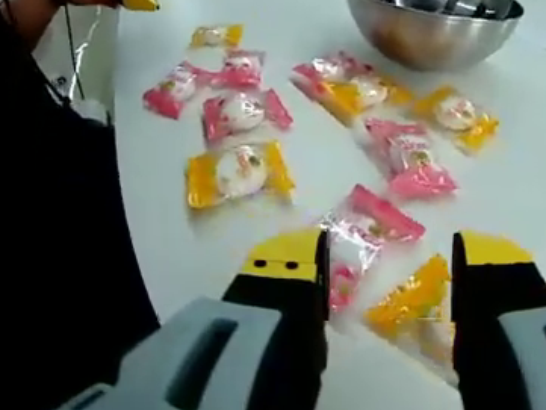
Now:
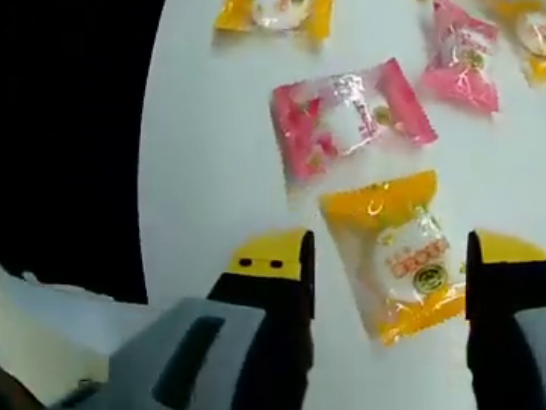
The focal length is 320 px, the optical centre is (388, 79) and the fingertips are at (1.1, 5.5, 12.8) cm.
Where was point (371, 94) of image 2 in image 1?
[356, 219]
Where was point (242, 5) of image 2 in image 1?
[206, 181]
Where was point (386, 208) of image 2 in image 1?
[420, 297]
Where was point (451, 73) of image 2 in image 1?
[408, 176]
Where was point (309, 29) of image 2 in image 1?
[274, 186]
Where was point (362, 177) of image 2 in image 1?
[383, 286]
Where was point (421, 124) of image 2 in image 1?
[407, 225]
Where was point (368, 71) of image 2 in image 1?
[344, 203]
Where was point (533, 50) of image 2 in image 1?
[459, 128]
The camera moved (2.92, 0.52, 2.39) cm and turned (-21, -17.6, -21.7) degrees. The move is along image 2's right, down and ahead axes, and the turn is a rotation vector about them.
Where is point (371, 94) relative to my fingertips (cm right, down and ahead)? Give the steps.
Match in image 1: (356, 219)
Lens distortion: too large to triangulate
Depth by eye ≈ 16.0 cm
Right of the camera = (x - centre x) × depth / focal length = (371 - 388) × 16.0 / 320 = -0.8 cm
Down from the camera = (y - centre y) × depth / focal length = (94 - 79) × 16.0 / 320 = 0.8 cm
Offset = (right, down, depth) - fingertips = (-0.8, 0.8, 16.0) - (1.1, 5.5, 12.8) = (-1.9, -4.7, 3.2) cm
Would the fingertips close on that exact spot? no
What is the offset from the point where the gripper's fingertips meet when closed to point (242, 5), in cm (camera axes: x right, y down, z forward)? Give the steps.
Match in image 1: (206, 181)
Lens distortion: too large to triangulate
Depth by eye ≈ 18.0 cm
Right of the camera ≈ -9.1 cm
Down from the camera ≈ -4.6 cm
Offset = (right, down, depth) - fingertips = (-9.1, -4.6, 18.0) - (1.1, 5.5, 12.8) = (-10.2, -10.1, 5.2) cm
Would the fingertips close on that exact spot? no
